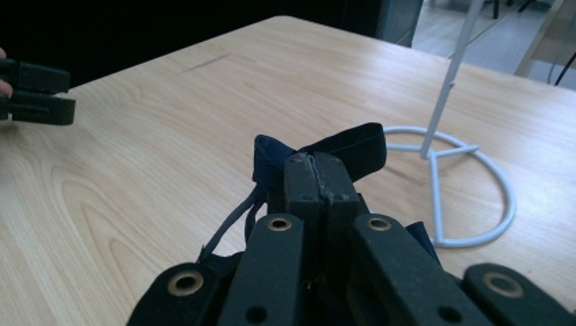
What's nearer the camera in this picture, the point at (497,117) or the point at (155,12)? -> The point at (497,117), by the look of it.
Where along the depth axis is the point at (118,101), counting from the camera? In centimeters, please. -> Looks like 35.1 cm.
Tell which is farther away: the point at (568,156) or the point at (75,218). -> The point at (568,156), I'd say.
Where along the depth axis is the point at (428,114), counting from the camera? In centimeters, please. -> It's roughly 32.1 cm from the lens.
